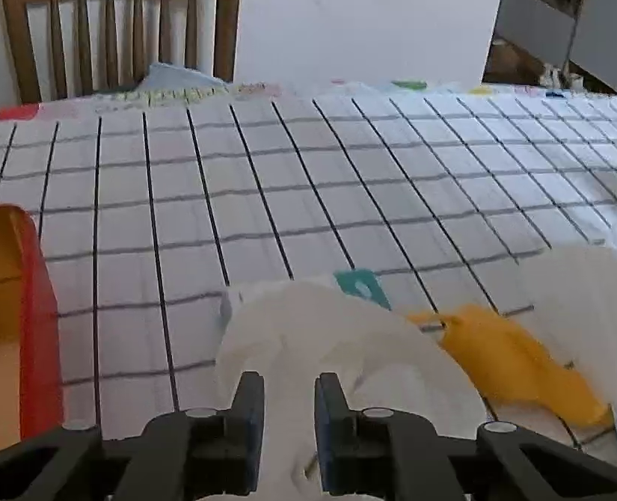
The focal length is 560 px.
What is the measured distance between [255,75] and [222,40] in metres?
0.258

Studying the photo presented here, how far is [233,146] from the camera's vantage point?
43.3 centimetres

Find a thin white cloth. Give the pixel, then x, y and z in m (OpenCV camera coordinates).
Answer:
[333,338], at (0.011, 0.040, 0.251)

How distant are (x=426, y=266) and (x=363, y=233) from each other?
4.8cm

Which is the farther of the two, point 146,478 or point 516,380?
point 516,380

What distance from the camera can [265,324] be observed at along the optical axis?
26.0cm

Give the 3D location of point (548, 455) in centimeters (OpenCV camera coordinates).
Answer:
(4.1, 3.4, 8.4)

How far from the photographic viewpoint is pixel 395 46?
1293 millimetres

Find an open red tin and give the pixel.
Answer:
(41, 293)

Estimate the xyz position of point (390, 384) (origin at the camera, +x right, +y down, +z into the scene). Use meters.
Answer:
(0.036, 0.058, 0.238)

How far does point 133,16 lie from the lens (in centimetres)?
96.9

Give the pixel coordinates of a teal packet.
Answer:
(363, 286)

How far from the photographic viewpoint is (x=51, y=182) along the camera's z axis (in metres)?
0.378

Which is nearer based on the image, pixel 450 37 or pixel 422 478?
pixel 422 478

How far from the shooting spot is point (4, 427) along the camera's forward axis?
0.230 metres

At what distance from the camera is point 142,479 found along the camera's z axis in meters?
0.077

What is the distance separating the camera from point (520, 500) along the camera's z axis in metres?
0.071

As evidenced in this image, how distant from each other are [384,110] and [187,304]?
293 millimetres

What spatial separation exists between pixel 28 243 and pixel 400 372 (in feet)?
0.602

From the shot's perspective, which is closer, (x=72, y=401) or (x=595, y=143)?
(x=72, y=401)
